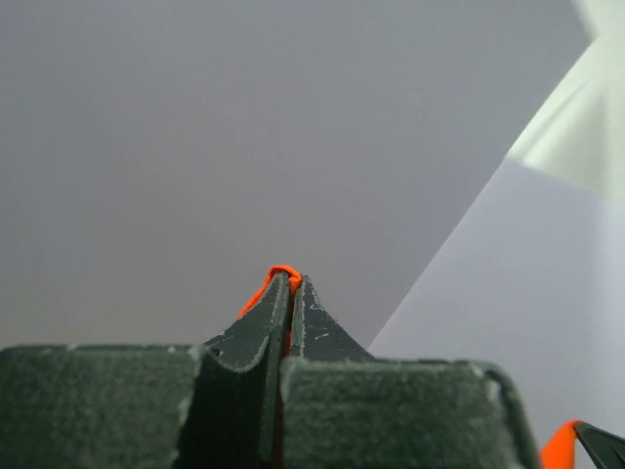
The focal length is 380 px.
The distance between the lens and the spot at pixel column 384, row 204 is 34.4 inches.
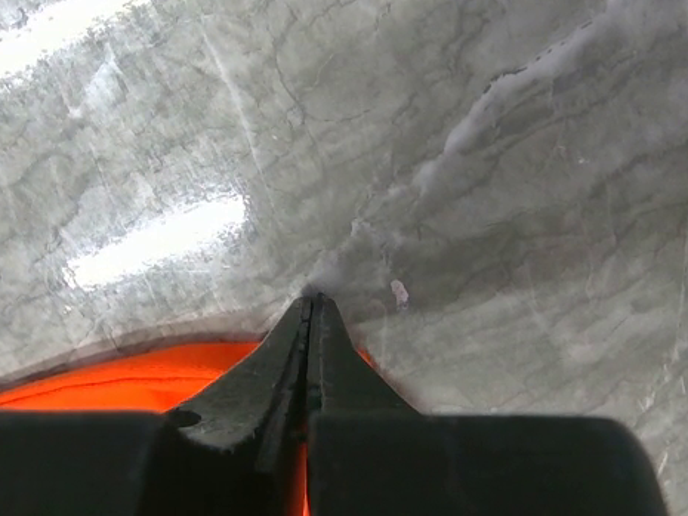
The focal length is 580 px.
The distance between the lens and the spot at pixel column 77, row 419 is 1.3 inches.
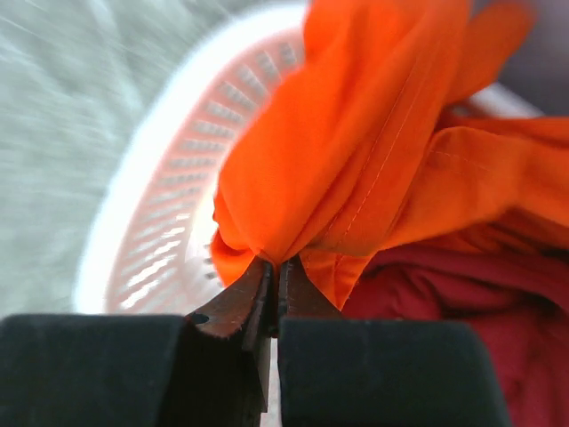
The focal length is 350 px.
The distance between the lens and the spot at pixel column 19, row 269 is 10.9 inches.
